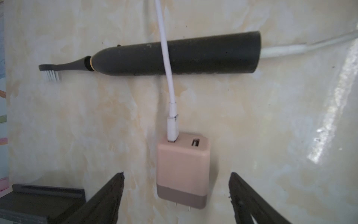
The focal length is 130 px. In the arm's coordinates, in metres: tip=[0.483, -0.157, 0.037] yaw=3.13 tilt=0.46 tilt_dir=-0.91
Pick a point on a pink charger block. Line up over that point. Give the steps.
Pink charger block: at (182, 171)
Spot straight below the gripper: (177, 180)
Offset right in the picture ≈ 0.005 m
Offset up in the picture ≈ 0.009 m
Picture right, in the arm's axes = (cos(yaw), sin(yaw)) = (cos(3.13), sin(3.13)) = (-1.000, 0.012)
Picture up, in the arm's axes = (-sin(yaw), cos(yaw)) = (-0.012, -1.000)
Move = offset right × picture right + offset up × picture up = 0.005 × (-1.000, 0.012) + 0.009 × (-0.012, -1.000) = (-0.005, -0.009) m
Goal = tip + move = (0.483, -0.157) + (-0.005, -0.009) = (0.478, -0.166) m
Length of the move = √((-0.005)² + (-0.009)²) = 0.010 m
Lined up before moving (within 0.02 m)? 0.010 < 0.02, so yes
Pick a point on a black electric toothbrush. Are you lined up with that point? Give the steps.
Black electric toothbrush: at (173, 58)
Spot straight below the gripper: (177, 180)
Offset right in the picture ≈ -0.003 m
Offset up in the picture ≈ 0.085 m
Picture right, in the arm's axes = (cos(yaw), sin(yaw)) = (cos(3.13), sin(3.13)) = (-1.000, 0.012)
Picture up, in the arm's axes = (-sin(yaw), cos(yaw)) = (-0.012, -1.000)
Move = offset right × picture right + offset up × picture up = -0.003 × (-1.000, 0.012) + 0.085 × (-0.012, -1.000) = (0.002, -0.085) m
Goal = tip + move = (0.483, -0.157) + (0.002, -0.085) = (0.485, -0.242) m
Length of the move = √(0.002² + (-0.085)²) = 0.085 m
Lined up (within 0.02 m)? 0.085 ≥ 0.02, so no
